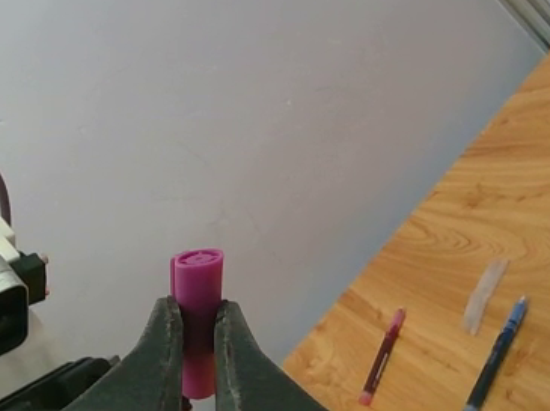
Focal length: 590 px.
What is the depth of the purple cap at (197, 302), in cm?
14.4
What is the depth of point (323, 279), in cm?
82.2
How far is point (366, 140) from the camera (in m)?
0.806
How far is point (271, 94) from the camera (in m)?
0.778
